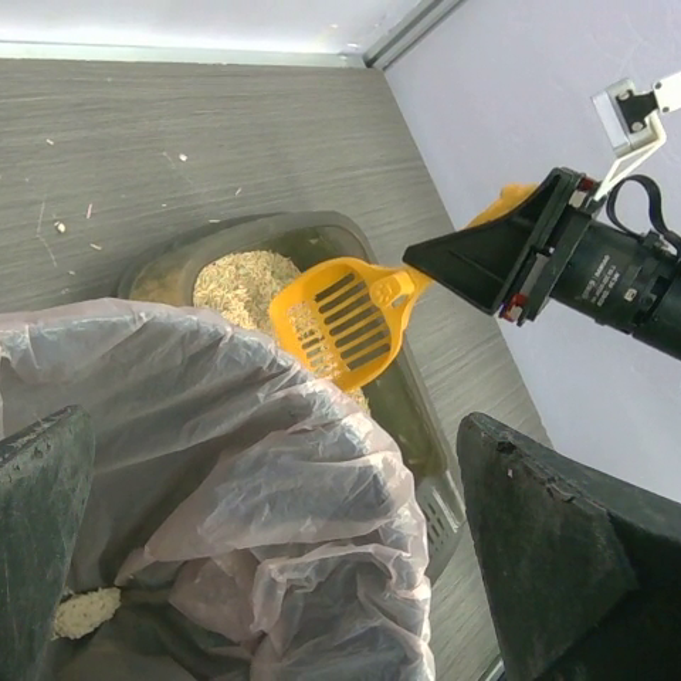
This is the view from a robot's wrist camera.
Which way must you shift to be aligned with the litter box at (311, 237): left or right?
Right.
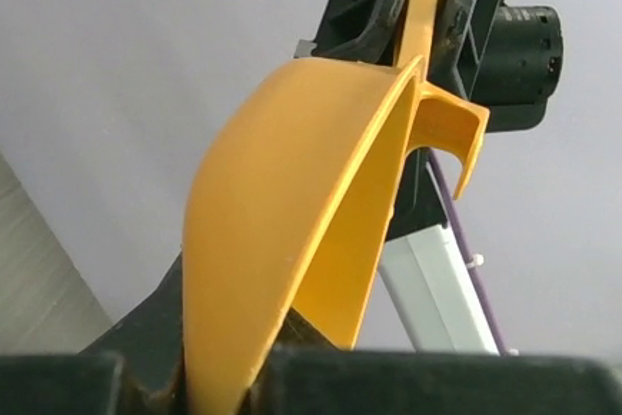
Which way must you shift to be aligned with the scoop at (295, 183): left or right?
Right.
